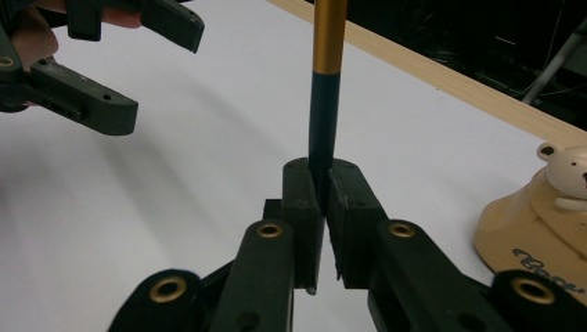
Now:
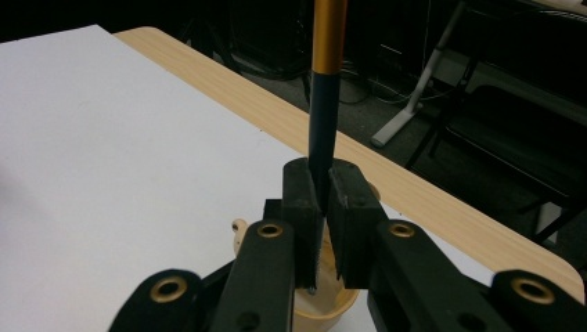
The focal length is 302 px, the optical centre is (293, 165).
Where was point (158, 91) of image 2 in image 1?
hidden
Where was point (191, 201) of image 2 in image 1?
[388, 149]
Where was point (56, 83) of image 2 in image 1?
[227, 38]
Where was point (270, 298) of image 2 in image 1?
on the gripper
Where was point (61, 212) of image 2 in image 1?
[264, 146]
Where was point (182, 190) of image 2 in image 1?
[374, 138]
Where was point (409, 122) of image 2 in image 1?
hidden
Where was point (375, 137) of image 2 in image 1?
hidden
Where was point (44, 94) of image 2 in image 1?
[221, 46]
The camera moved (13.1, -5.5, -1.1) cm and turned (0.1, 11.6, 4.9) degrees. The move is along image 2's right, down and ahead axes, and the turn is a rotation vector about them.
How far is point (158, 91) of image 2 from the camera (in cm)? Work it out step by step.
Same point in image 1: hidden, so can't triangulate
Depth ≈ 42.2 cm
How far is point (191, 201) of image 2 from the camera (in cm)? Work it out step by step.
Same point in image 1: (388, 149)
Lens distortion: small
With the camera's turn undone = (388, 149) rotated by (-0.1, -11.6, -4.9) degrees = (322, 145)
Parallax in x = 322 - 191 = 131 px
Pixels from centre = 322 - 293 = 29 px
Depth = (focal length * move right - pixels from centre * move ahead) / parallax = (302 * 13.1 - 29 * (-1.1)) / 131 = (3956.2 - (-31.9)) / 131 = 3988.1 / 131 = 30.4 cm
